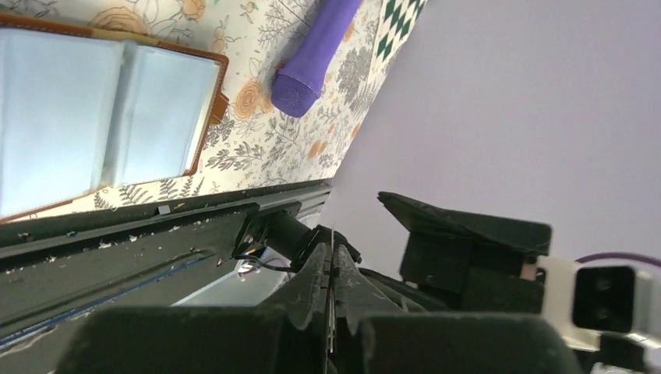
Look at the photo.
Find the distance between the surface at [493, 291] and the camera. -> About 226 mm
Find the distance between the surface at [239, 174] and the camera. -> About 392 mm
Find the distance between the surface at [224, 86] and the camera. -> About 287 mm
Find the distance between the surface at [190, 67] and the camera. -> About 221 mm
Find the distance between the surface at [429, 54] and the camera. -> About 757 mm
